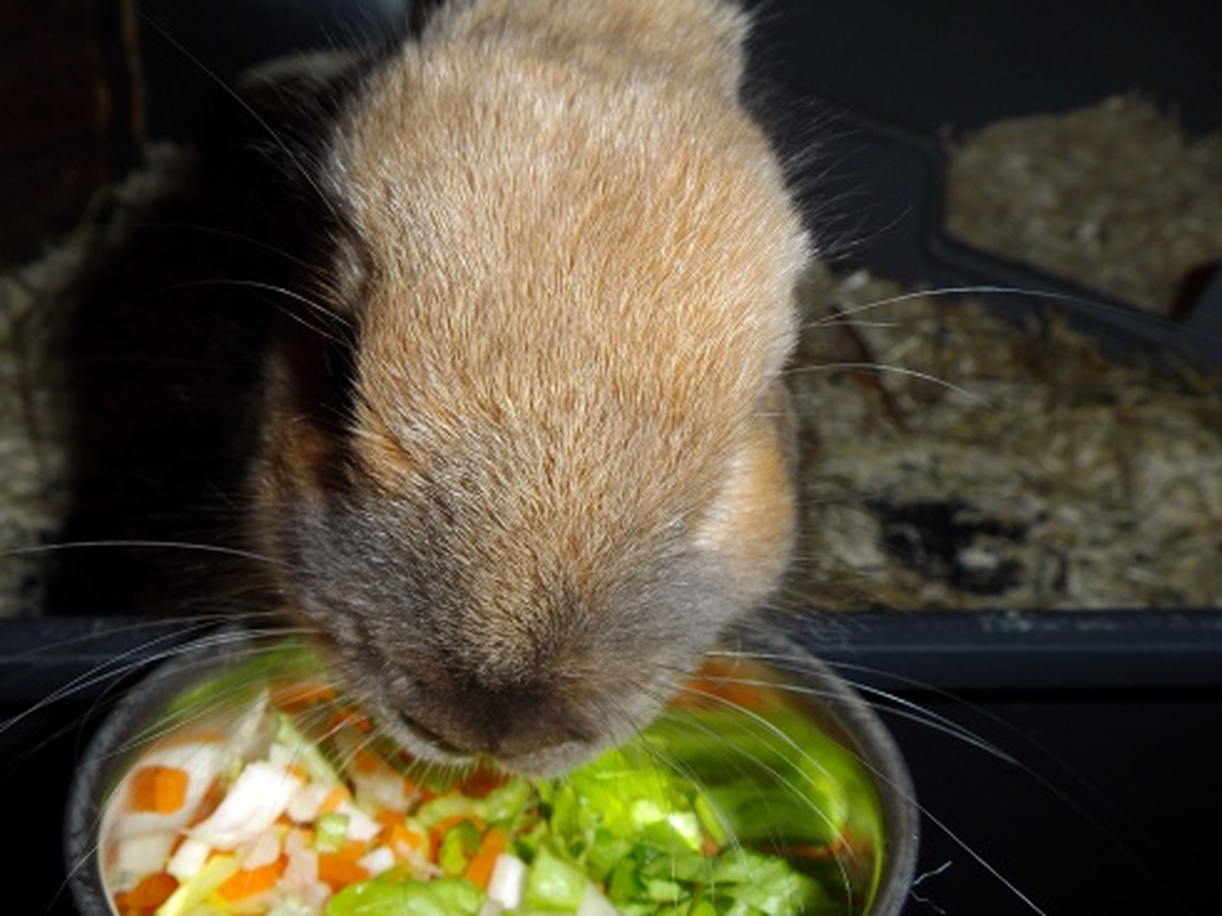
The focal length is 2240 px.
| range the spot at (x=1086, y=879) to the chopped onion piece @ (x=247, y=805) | 0.20 metres |
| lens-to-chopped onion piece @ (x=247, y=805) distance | 0.34 metres |
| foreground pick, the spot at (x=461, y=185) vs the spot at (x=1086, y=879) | the spot at (x=461, y=185) |
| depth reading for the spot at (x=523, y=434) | 0.30 metres |
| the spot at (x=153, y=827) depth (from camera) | 0.34 metres |
